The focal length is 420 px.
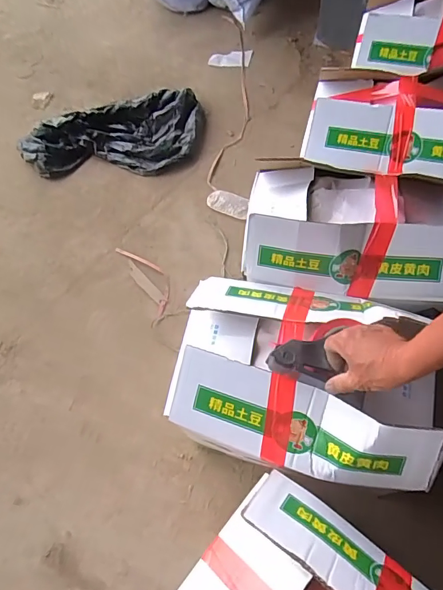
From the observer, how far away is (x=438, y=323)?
43.9cm

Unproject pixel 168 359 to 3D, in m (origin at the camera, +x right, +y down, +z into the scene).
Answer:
(-0.140, 0.170, 1.097)

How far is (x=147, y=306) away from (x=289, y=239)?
0.534 meters

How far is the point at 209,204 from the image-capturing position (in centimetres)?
131.4

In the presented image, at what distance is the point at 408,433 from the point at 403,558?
0.512 metres

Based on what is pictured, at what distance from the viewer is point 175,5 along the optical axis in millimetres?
1662

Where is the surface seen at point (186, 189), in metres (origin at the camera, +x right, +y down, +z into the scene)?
(-0.113, -0.340, 1.339)

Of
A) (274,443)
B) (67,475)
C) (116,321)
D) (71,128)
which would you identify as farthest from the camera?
(71,128)

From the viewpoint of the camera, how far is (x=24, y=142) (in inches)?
55.17

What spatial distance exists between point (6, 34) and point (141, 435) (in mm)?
1683

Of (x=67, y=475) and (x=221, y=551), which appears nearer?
(x=221, y=551)

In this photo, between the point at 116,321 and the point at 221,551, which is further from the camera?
the point at 116,321

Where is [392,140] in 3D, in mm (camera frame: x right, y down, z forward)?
(371, -335, 903)

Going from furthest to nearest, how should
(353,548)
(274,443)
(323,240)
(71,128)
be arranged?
(71,128)
(323,240)
(274,443)
(353,548)

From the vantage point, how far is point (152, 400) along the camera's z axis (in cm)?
105.7

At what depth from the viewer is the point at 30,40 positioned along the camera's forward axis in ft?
5.504

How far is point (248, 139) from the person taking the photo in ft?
4.740

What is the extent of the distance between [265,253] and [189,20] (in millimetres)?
1367

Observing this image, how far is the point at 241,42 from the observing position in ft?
5.259

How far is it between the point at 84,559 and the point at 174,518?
0.678 feet

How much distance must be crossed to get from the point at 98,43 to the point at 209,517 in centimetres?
185.6

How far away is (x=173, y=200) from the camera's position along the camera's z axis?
1.322 meters

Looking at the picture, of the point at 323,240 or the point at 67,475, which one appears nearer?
the point at 323,240
